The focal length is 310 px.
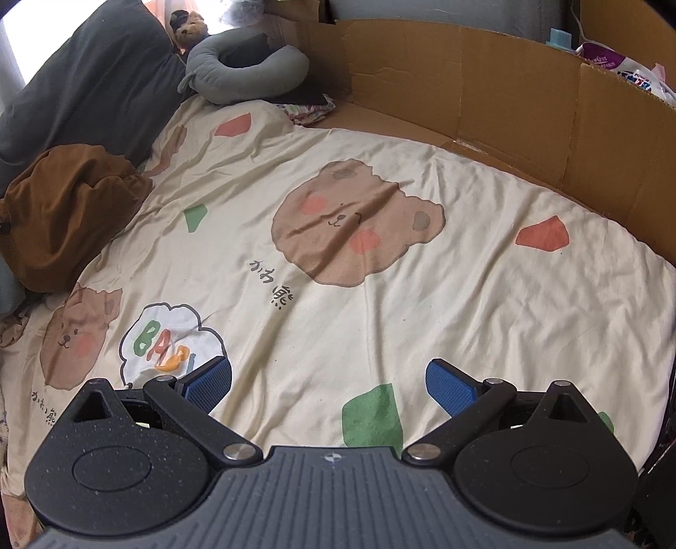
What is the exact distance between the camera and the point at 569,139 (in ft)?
1.040

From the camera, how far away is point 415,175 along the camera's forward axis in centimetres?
42.1

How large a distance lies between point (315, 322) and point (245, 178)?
29.7 cm

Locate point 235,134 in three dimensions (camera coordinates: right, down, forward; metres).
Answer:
(-0.194, -0.293, 0.538)

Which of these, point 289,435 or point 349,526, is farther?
point 289,435

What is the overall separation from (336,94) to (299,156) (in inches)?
12.94

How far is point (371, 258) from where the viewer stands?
0.345 meters

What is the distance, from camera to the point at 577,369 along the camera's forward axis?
0.736 ft

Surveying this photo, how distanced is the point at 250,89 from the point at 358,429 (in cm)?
64.7

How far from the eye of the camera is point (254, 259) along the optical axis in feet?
1.239

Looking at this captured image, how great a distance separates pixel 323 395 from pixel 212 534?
24.0 cm

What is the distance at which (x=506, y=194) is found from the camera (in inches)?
14.66

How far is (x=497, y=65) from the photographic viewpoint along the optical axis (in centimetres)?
34.1

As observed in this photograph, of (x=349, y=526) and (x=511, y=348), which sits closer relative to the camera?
(x=349, y=526)

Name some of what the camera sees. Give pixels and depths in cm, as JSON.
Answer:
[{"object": "grey neck pillow", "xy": [245, 74], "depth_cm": 53.3}, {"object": "cream bear-print sheet", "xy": [380, 275], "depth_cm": 33.1}]

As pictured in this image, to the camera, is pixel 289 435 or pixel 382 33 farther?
pixel 382 33

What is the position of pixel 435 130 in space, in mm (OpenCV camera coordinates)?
(195, -302, 537)

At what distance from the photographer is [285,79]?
22.35 inches
